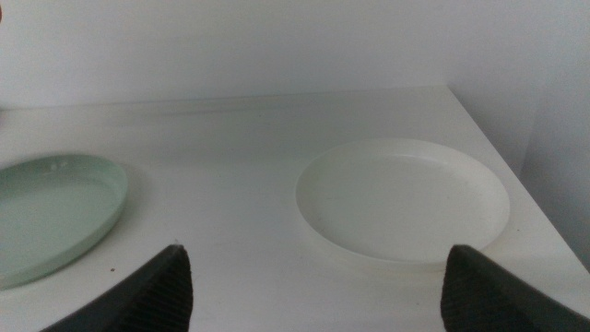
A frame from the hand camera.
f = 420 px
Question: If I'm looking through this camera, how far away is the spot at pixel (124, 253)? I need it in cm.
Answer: Roughly 35.3 cm from the viewpoint.

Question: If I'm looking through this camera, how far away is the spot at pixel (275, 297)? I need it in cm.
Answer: Roughly 30.5 cm from the viewpoint.

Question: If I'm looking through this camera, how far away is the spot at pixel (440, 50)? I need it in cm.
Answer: Roughly 58.6 cm from the viewpoint.

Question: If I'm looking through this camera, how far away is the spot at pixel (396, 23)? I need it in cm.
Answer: Roughly 56.7 cm from the viewpoint.

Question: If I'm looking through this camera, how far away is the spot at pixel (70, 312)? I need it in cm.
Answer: Roughly 30.5 cm from the viewpoint.

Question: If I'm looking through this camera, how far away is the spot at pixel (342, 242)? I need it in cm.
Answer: Roughly 34.3 cm from the viewpoint.

